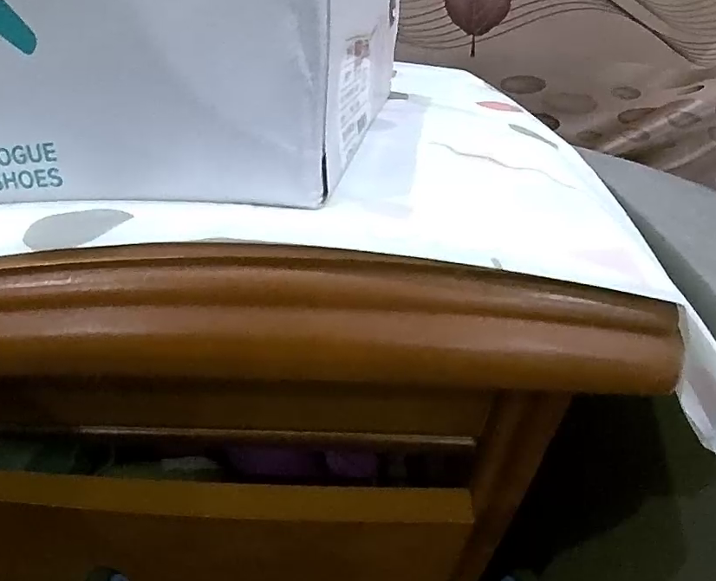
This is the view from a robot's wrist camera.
1. Estimate depth: the spot at pixel (377, 319).
5.0 inches
2. 3 inches: is the spot at pixel (218, 418) farther than that from the camera?
Yes
3. Quick one: the spot at pixel (701, 536) or the spot at pixel (354, 16), which is farther out from the camera?
The spot at pixel (701, 536)
4. If I'm looking through this camera, how far away is the spot at pixel (514, 295)?
5.0 inches
5. Which one is less deep in the scene, the spot at pixel (613, 357) or the spot at pixel (418, 419)?
The spot at pixel (613, 357)
